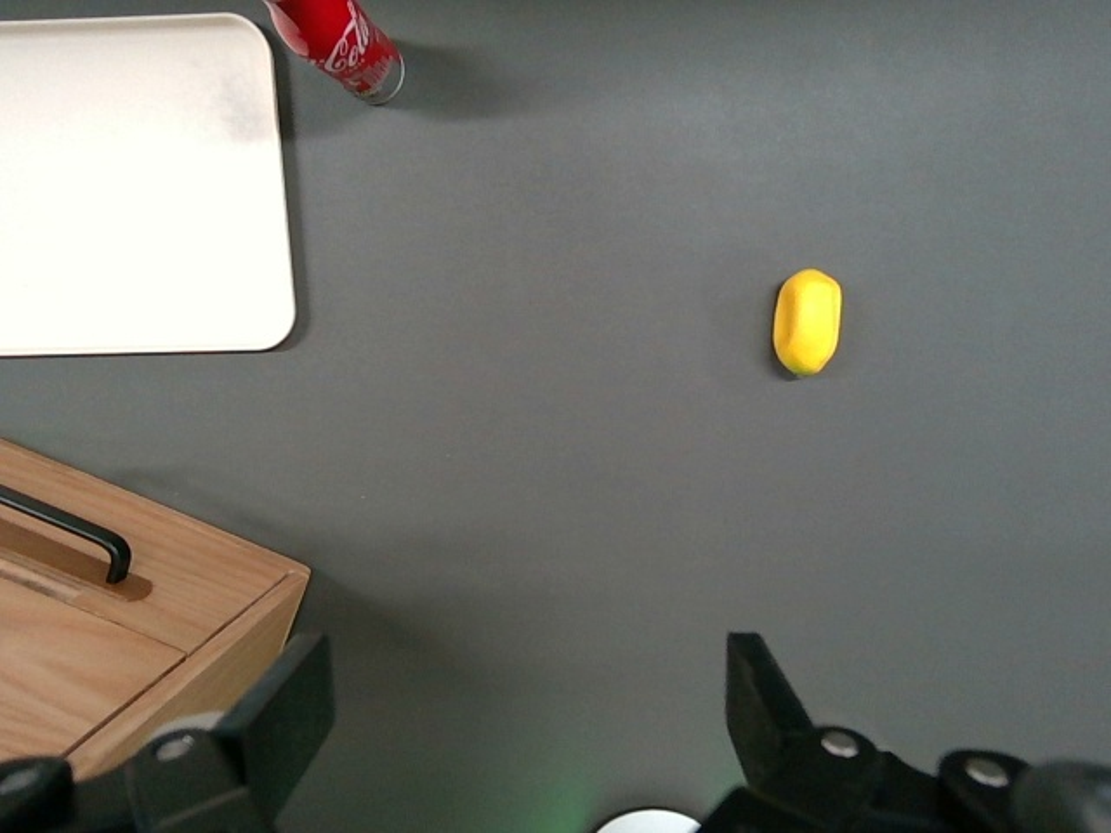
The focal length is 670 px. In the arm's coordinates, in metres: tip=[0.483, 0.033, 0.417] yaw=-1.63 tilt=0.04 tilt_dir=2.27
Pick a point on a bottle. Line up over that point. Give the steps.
Bottle: at (330, 33)
Going straight down, the gripper lands at: (570, 401)
Error right in the picture ≈ -0.143 m
Error up in the picture ≈ 0.256 m
Picture right, in the arm's axes = (cos(yaw), sin(yaw)) = (cos(-1.63), sin(-1.63)) = (-0.059, -0.998)
Picture up, in the arm's axes = (-sin(yaw), cos(yaw)) = (0.998, -0.059)
Move = error right × picture right + error up × picture up = -0.143 × (-0.059, -0.998) + 0.256 × (0.998, -0.059) = (0.264, 0.128) m
New position = tip + move = (0.483, 0.033) + (0.264, 0.128) = (0.747, 0.161) m
Length of the move = √(0.264² + 0.128²) = 0.293 m
Lined up before the move (within 0.02 m)? 0.293 ≥ 0.02, so no
